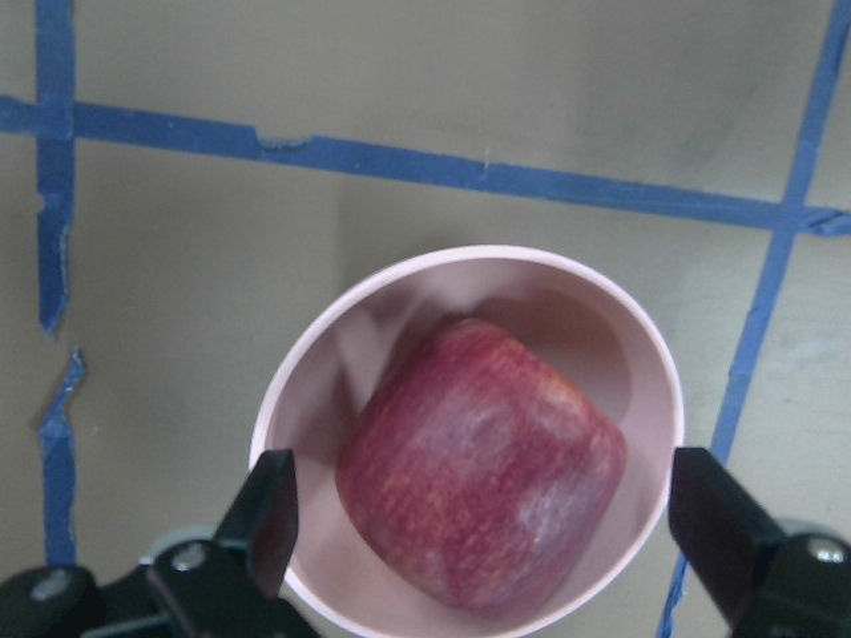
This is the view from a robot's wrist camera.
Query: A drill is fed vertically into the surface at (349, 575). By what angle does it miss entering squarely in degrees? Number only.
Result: 75
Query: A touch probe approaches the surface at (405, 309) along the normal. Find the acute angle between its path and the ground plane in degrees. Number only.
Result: 72
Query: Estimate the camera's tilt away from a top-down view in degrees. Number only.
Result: 19
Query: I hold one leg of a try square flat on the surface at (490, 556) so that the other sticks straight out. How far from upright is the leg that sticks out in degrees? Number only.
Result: 1
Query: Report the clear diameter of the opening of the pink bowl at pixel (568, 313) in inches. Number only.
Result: 4
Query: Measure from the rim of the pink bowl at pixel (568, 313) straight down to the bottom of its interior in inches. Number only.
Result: 2
